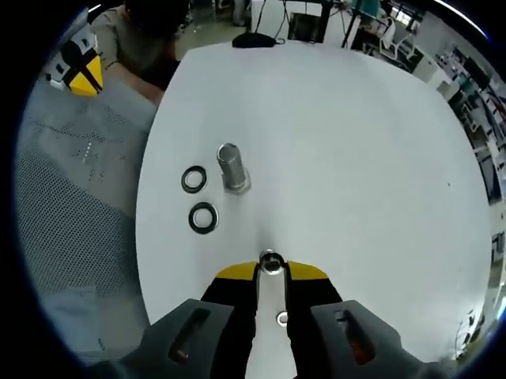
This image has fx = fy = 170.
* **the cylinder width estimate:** 2cm
